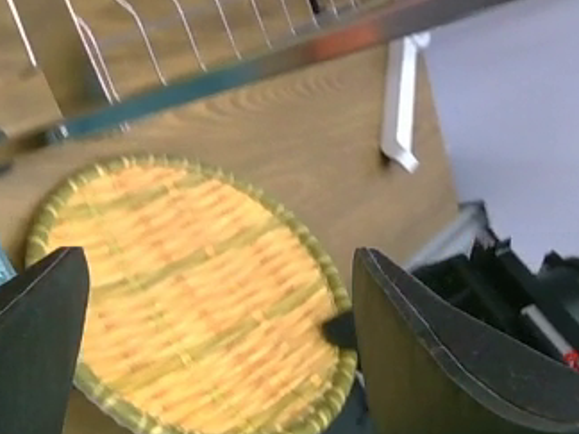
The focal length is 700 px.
Which would the camera see as farther away: pixel (183, 315) or pixel (183, 91)?
Pixel (183, 315)

How far from the camera would you say pixel (252, 304) is?
Approximately 38.8 centimetres

What's the as-the-crow-flies distance from pixel (136, 18) to pixel (183, 315)?
Approximately 18.4 centimetres

How far into the scene is pixel (136, 18), counting from the camera?
Approximately 41.7 centimetres

